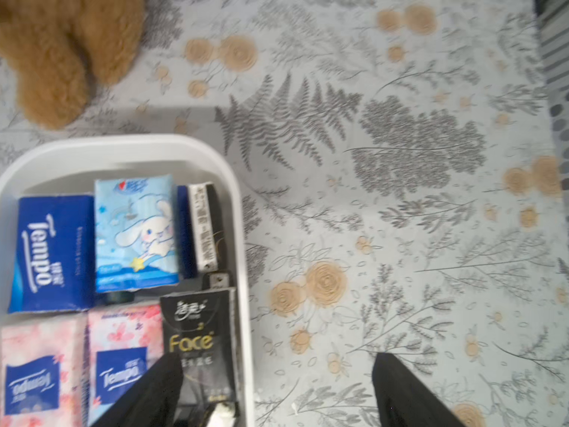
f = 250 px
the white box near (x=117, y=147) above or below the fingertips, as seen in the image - Above.
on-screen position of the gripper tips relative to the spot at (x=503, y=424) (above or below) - Above.
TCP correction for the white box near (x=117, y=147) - Left 114mm, up 54mm.
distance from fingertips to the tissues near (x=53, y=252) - 165mm.
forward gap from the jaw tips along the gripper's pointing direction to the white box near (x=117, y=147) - 116mm.
